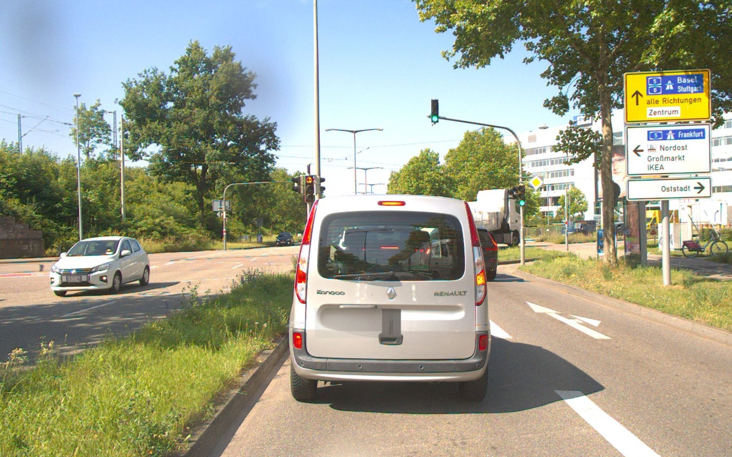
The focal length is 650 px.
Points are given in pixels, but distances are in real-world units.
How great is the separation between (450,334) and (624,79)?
1243cm

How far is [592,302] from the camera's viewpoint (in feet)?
45.9

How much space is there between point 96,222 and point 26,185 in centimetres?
503

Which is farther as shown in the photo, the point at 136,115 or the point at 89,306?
the point at 136,115

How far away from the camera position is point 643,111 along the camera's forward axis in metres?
15.4

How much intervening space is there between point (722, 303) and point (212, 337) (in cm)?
932

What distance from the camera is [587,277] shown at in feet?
57.5

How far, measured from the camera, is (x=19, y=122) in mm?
73558

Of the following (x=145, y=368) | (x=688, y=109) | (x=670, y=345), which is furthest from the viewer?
(x=688, y=109)

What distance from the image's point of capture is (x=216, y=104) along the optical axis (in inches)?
2689

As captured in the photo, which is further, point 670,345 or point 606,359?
point 670,345

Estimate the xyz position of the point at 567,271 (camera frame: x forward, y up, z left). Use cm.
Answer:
(1840, -115, -573)

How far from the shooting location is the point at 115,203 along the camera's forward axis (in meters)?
53.2

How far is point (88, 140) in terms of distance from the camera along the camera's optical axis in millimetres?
54981

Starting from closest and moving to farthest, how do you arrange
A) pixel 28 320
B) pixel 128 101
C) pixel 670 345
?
pixel 670 345 < pixel 28 320 < pixel 128 101

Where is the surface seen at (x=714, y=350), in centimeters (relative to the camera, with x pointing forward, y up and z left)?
(845, -152, -454)

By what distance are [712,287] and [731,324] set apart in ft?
16.5

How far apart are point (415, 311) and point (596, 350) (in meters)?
4.10

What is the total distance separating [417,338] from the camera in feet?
17.4

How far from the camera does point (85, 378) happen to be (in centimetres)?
558

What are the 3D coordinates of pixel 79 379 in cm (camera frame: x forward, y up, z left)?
(551, -121, 241)

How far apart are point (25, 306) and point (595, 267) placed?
50.7 feet

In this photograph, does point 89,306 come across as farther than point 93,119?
No
